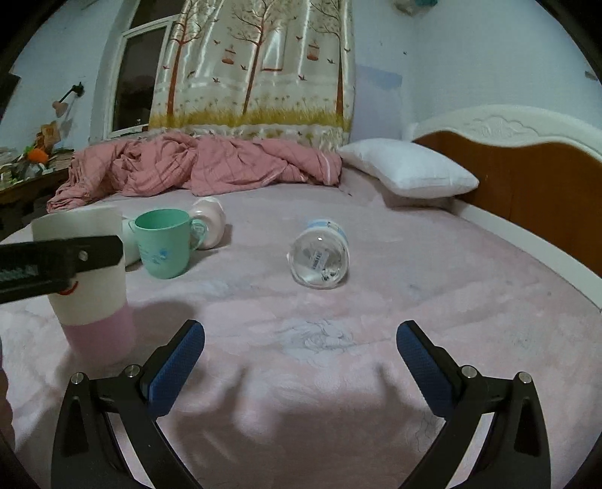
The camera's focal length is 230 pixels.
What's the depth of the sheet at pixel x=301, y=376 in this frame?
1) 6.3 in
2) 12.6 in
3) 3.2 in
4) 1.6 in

1

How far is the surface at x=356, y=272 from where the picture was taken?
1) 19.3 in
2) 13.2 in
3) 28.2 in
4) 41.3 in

2

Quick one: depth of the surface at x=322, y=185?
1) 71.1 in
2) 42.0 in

2

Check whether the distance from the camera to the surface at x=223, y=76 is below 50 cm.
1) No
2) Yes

1

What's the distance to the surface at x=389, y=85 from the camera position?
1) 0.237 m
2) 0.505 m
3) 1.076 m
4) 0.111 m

3

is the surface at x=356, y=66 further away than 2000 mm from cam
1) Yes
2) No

2

